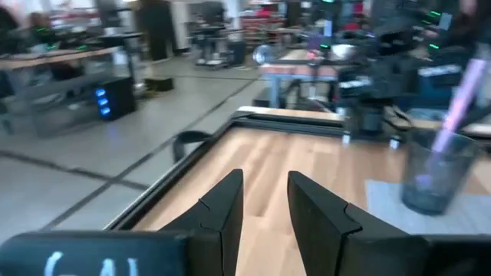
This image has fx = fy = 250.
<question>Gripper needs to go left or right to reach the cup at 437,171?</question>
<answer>Confirmed: right.</answer>
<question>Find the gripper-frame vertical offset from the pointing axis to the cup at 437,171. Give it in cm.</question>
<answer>The gripper should go 10.5 cm down.</answer>
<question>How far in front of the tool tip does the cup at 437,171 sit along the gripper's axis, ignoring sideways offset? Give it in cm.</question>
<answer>Close to 21.7 cm.</answer>
